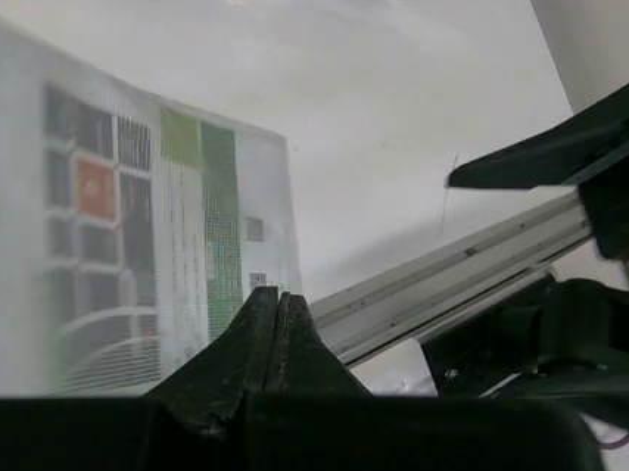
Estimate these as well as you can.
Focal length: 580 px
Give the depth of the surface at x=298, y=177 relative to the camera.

roughly 0.530m

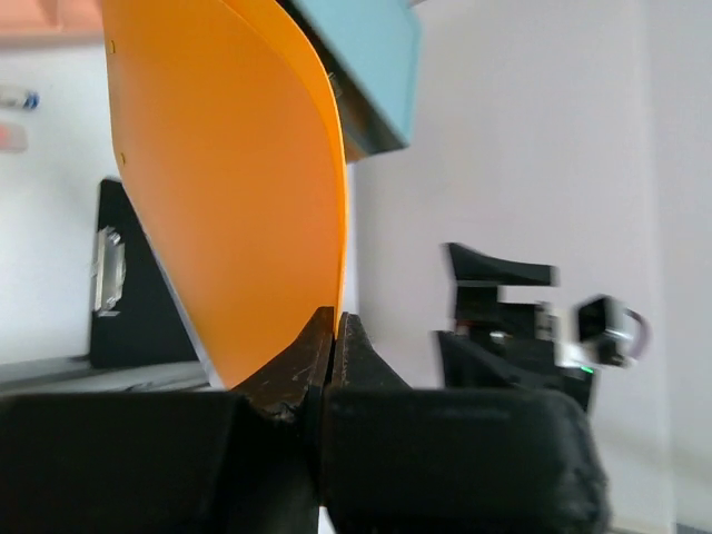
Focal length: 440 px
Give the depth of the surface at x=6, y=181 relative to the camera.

roughly 0.413m

